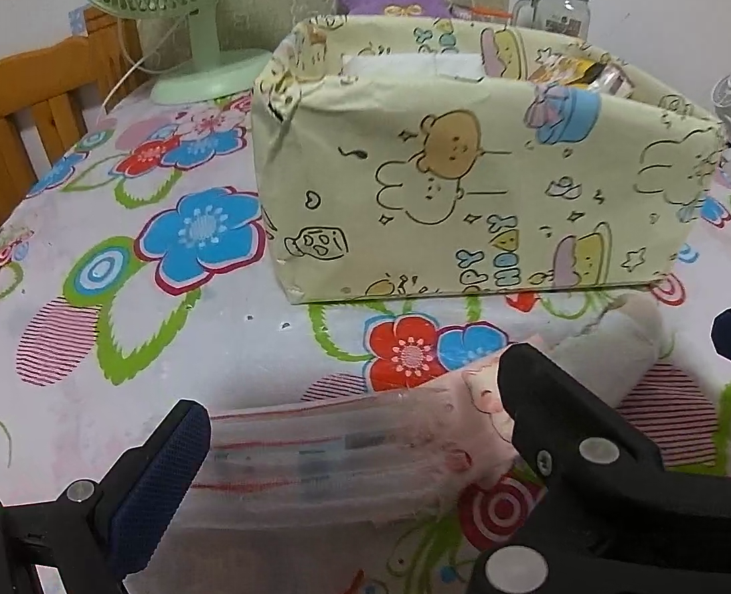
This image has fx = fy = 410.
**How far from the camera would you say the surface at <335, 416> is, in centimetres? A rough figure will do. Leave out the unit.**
14

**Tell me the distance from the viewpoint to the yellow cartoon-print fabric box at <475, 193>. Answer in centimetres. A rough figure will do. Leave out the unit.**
14

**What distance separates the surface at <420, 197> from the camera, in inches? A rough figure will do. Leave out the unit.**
5

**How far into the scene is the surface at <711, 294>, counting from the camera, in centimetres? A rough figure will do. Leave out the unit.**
18

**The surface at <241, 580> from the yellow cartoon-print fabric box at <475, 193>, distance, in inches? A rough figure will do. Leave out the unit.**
6

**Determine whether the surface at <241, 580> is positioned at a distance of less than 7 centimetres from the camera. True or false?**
false

